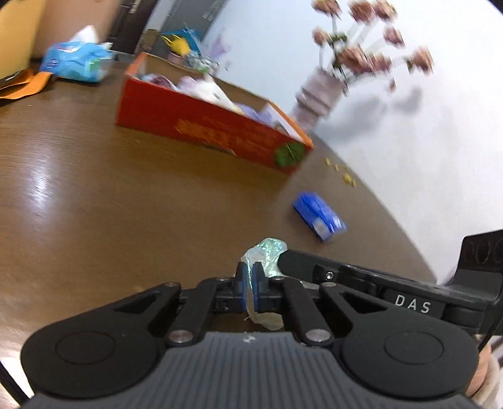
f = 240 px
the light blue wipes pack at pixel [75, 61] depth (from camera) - 26.1 centimeters
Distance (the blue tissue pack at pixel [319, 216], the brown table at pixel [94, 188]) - 27.6 centimeters
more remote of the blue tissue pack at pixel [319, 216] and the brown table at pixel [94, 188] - The blue tissue pack
